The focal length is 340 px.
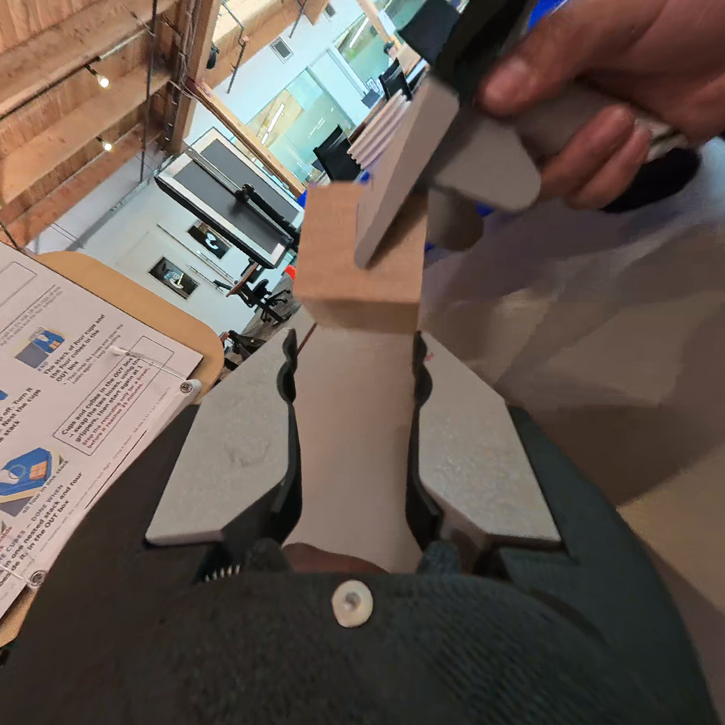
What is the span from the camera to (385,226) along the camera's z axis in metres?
0.127

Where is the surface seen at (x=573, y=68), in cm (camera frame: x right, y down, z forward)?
(7.6, -10.7, 12.7)

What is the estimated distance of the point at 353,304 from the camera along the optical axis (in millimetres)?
139

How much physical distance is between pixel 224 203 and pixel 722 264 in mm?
901

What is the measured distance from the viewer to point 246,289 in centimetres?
461.2

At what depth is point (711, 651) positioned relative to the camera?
0.095m

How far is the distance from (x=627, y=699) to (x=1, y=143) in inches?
232.56

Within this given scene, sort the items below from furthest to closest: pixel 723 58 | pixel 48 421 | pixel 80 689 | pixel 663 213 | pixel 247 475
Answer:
pixel 48 421 → pixel 663 213 → pixel 723 58 → pixel 247 475 → pixel 80 689

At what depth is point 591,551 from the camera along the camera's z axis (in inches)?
2.40

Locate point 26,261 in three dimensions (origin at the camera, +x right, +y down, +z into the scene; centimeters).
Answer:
(-36.6, -11.0, 36.6)

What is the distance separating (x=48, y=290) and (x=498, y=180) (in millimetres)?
453

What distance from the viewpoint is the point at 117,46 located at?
403.5 cm

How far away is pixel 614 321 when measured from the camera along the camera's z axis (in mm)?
177

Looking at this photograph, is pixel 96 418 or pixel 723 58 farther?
pixel 96 418

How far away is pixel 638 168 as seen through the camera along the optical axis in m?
0.151

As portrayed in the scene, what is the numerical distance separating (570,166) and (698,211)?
8.8cm

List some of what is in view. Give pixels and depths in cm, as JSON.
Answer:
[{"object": "cube", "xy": [336, 281], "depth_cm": 13.5}]

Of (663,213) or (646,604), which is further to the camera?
(663,213)
